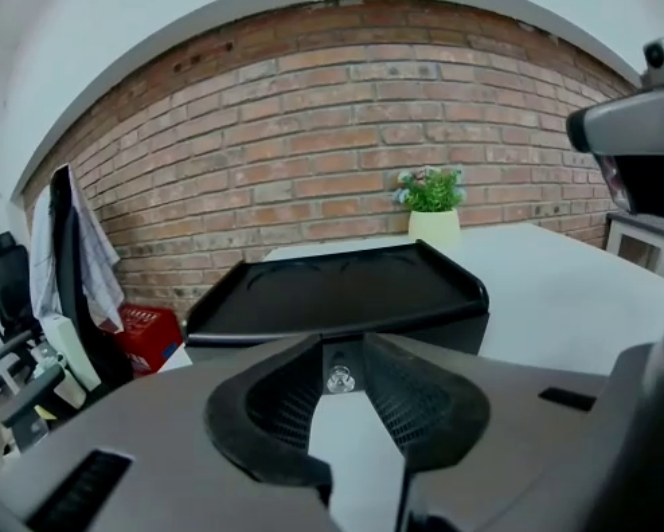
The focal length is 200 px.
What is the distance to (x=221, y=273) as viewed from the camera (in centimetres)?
63.8

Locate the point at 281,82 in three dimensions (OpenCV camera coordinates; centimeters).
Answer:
(-14.2, -48.1, 40.3)

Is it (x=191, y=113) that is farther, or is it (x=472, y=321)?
(x=191, y=113)

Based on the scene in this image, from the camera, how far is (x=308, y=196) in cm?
52.4

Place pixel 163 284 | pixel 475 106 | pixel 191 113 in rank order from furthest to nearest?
1. pixel 163 284
2. pixel 191 113
3. pixel 475 106

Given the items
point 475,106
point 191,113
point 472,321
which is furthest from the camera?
point 191,113

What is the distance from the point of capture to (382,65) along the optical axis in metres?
0.366

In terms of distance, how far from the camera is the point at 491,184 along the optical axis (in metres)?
0.467

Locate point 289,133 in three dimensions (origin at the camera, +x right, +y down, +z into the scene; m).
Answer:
(-0.116, -0.344, 0.459)

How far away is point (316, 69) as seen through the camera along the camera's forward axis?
1.257 ft

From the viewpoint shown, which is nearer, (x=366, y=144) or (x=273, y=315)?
(x=273, y=315)

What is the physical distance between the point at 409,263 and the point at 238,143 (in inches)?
21.51

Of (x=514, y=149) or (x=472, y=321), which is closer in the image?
(x=472, y=321)

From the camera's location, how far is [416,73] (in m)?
0.366

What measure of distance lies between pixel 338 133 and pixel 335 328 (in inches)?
19.38

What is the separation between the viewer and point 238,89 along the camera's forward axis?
0.412m

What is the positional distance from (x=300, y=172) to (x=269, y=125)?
0.157 m

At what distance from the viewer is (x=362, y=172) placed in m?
0.490

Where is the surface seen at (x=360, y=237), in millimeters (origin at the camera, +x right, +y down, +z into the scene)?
(81, -81, 559)

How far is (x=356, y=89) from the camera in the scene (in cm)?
40.1

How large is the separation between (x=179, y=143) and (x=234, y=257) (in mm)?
407

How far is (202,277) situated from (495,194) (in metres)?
0.991

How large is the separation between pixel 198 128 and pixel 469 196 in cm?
83.0
